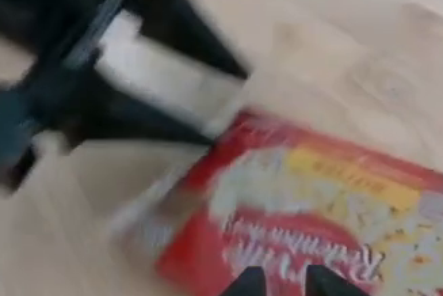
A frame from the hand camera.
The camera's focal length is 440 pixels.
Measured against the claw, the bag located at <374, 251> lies right.
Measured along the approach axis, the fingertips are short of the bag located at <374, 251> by 5.7 centimetres.
